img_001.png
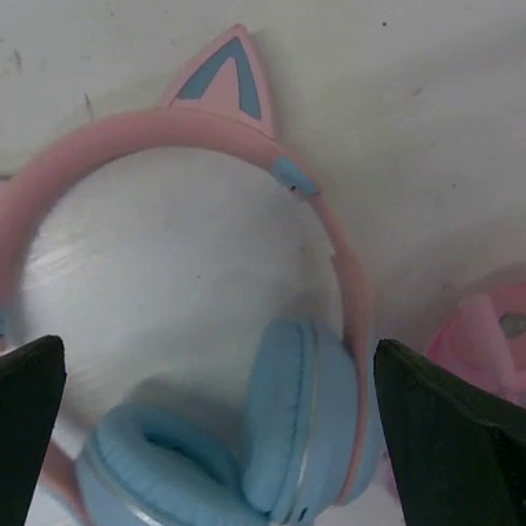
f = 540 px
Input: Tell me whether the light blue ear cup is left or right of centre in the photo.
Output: left
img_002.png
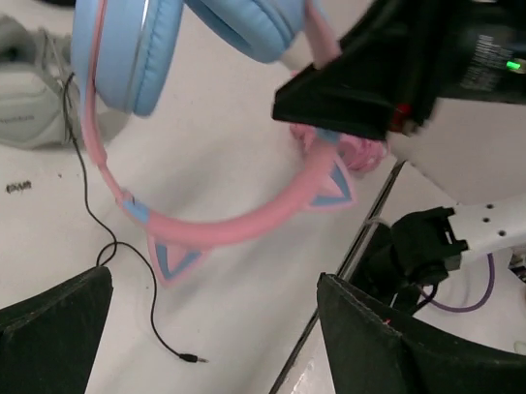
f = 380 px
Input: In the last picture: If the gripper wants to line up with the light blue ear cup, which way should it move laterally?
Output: left
